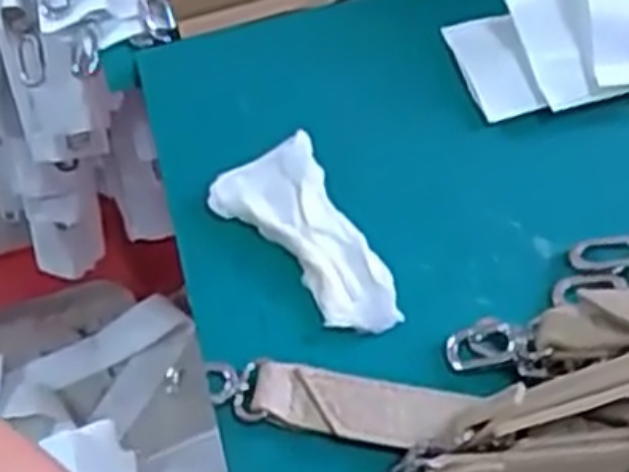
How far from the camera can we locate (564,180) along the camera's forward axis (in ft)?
1.483

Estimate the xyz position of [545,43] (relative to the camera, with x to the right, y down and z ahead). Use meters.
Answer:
(0.103, -0.085, 0.478)

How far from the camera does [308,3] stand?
0.517m

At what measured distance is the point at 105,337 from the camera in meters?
1.244

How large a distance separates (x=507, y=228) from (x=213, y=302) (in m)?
0.124

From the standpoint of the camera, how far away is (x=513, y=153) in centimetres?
46.3

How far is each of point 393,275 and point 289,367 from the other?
5.6cm

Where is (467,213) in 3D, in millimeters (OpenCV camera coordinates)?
(63, -9, 446)

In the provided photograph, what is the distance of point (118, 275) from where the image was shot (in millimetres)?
1190

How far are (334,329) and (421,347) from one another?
35mm

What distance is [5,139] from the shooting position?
0.717m

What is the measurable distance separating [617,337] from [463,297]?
0.070 meters

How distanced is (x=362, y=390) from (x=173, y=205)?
5.02 inches

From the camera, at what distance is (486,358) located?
0.409 m

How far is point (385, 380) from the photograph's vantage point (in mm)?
406

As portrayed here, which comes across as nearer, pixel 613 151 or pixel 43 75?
pixel 613 151

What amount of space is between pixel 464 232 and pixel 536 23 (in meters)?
0.108

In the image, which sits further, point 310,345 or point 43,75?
point 43,75

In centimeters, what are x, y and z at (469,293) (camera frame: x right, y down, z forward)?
(6.2, 2.3, 42.9)

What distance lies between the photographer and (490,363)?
40.8 centimetres
